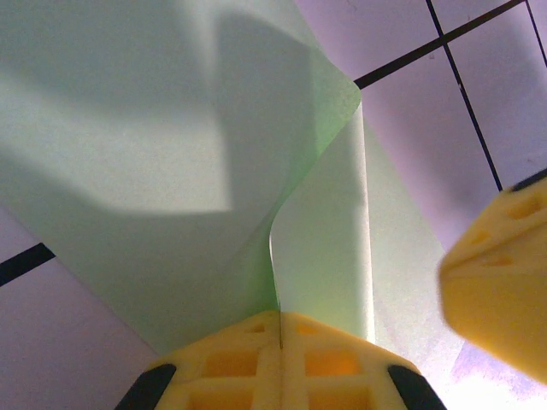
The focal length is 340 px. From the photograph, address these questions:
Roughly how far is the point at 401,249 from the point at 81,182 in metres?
0.107

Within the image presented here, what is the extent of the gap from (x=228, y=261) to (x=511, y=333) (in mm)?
66

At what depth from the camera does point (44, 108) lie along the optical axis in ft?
0.238

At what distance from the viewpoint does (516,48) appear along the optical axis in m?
0.190

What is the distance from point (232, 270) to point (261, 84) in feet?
0.182

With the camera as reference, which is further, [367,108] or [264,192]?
[367,108]

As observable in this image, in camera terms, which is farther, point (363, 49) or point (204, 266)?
point (363, 49)

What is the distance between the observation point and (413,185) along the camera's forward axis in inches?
5.24

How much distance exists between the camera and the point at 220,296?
0.293 ft

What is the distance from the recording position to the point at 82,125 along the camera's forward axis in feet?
0.249

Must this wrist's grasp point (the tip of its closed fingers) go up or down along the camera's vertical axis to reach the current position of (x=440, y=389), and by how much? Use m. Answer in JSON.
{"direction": "down", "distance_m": 0.038}

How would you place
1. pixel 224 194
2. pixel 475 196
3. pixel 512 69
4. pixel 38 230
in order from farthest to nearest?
pixel 512 69 > pixel 475 196 > pixel 224 194 > pixel 38 230

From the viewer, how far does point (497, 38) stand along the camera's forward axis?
17.9 centimetres

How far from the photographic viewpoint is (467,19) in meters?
0.165

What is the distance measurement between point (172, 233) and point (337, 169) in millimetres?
58

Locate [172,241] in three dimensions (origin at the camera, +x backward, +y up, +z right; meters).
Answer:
(-0.084, -0.009, -0.025)

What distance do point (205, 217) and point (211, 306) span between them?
2.3cm

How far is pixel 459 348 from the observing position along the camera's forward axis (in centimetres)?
14.0

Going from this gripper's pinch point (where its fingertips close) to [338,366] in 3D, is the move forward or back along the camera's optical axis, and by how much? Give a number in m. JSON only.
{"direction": "back", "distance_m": 0.021}

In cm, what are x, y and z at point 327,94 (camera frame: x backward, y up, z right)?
(-11.4, 3.8, 1.9)

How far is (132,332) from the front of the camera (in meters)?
0.078

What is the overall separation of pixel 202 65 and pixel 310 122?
38mm

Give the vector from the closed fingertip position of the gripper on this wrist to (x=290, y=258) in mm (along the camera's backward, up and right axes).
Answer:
(-7, 19, 4)

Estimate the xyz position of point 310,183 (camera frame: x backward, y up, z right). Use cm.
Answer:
(-10.7, 0.8, 1.2)

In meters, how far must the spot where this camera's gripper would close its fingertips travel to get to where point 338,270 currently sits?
0.029

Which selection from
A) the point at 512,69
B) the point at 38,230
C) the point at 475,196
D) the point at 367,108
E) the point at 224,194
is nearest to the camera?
the point at 38,230

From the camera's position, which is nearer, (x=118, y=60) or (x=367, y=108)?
(x=118, y=60)
